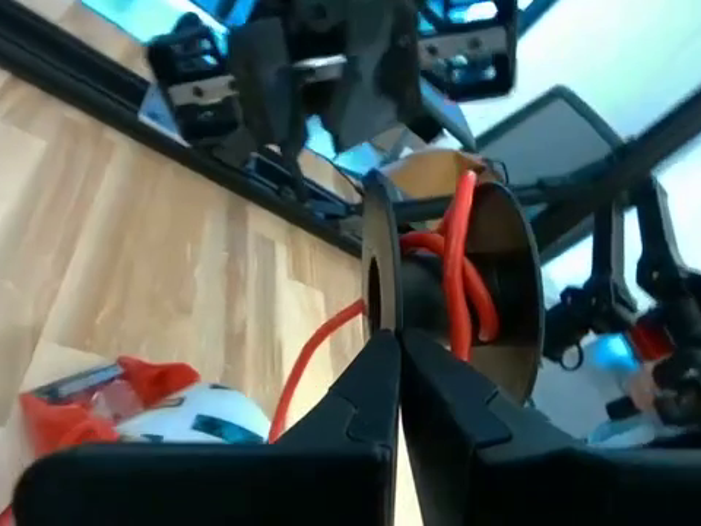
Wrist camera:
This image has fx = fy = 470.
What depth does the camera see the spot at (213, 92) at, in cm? I'd say 24.6cm.
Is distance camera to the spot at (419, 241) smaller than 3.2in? No
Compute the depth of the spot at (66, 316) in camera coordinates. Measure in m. Looks like 0.277m.
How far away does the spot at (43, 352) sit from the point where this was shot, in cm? The spot at (43, 352) sits about 25.5cm away.
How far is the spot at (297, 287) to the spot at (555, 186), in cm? About 31.3cm.
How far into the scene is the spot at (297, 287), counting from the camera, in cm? Close to 44.7cm.
